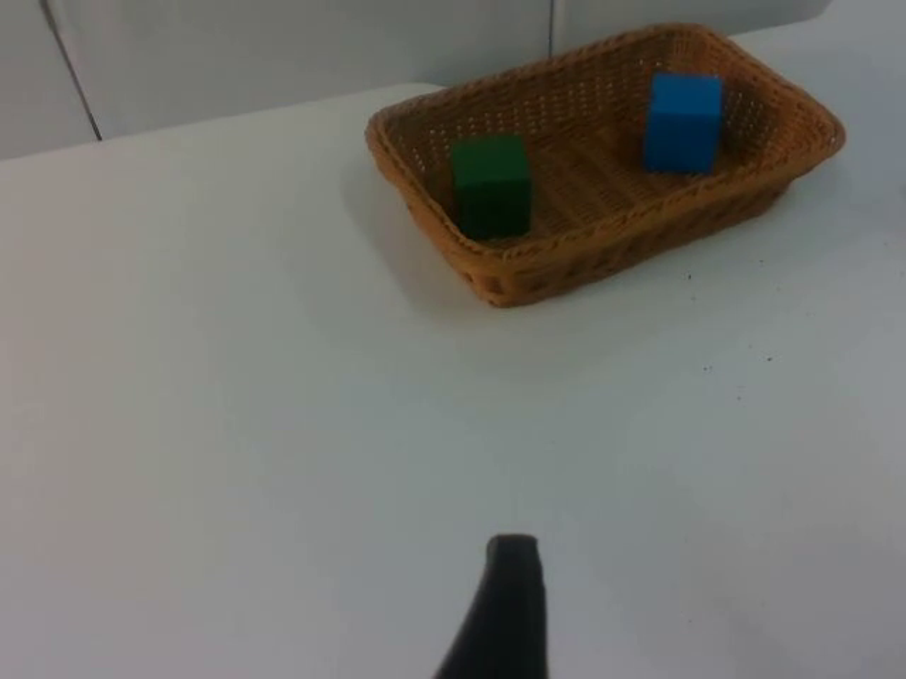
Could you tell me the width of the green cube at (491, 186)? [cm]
Around 5.0 centimeters
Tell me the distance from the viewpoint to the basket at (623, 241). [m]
Around 0.551 meters
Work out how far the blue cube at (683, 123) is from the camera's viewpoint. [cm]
Around 61.4 centimeters
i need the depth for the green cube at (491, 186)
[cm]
Around 56.7 centimeters
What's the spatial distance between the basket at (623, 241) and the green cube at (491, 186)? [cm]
Around 9.3 centimeters
